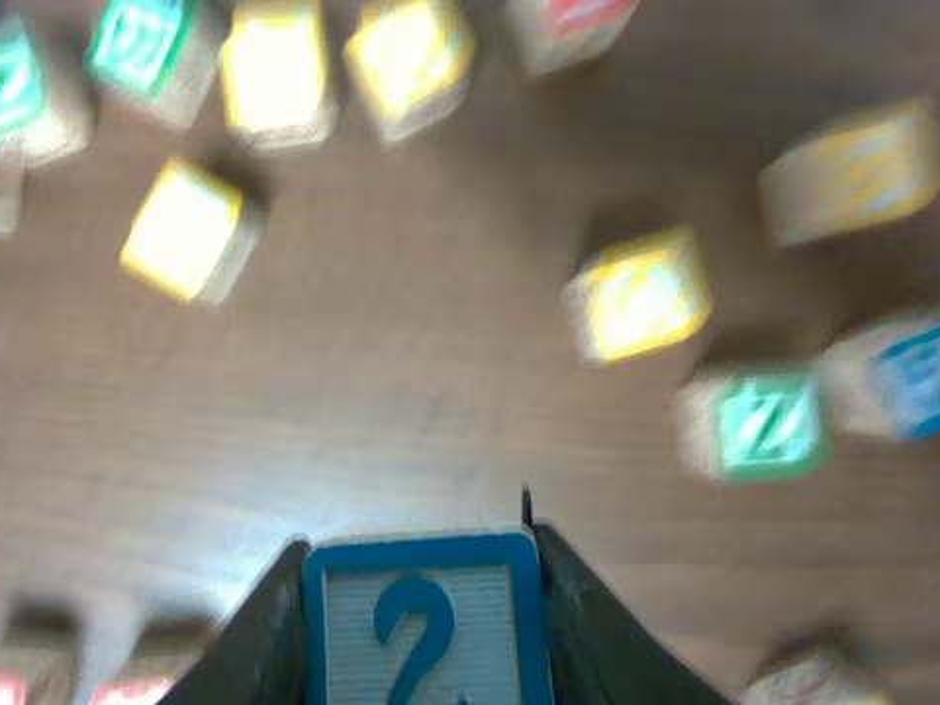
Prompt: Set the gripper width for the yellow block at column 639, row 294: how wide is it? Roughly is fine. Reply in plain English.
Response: Around 4 cm, I'd say.

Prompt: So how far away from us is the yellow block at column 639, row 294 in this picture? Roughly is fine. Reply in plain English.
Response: Its depth is about 20 cm.

